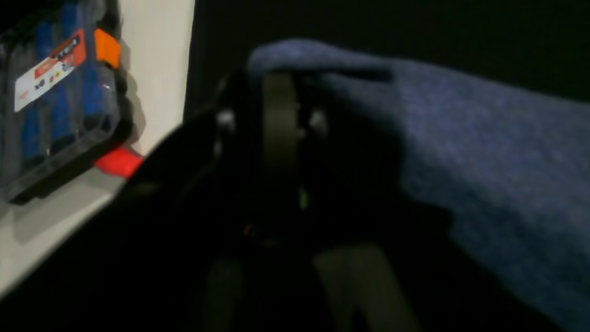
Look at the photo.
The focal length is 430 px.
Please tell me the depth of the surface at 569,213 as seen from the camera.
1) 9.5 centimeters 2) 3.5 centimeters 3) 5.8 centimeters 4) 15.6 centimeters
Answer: 4)
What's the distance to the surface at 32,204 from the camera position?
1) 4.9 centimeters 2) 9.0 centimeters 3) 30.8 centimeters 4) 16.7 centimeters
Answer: 3)
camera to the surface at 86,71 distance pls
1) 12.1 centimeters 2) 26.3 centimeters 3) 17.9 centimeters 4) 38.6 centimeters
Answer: 2)
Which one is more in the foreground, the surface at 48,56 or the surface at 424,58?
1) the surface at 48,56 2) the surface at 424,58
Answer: 2)
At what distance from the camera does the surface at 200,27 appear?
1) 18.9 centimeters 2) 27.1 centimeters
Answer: 2)
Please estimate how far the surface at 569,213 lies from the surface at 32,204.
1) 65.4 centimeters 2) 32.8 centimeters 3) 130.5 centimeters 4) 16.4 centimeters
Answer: 2)
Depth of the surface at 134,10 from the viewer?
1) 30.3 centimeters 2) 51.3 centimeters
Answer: 1)
